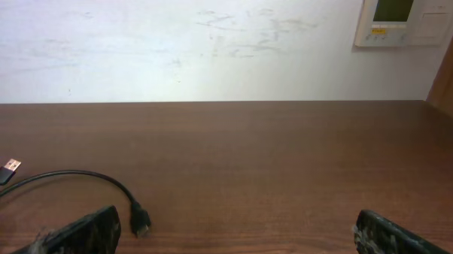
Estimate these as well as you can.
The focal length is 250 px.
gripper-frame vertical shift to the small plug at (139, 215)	140 millimeters down
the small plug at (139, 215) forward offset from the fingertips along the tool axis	154 millimeters
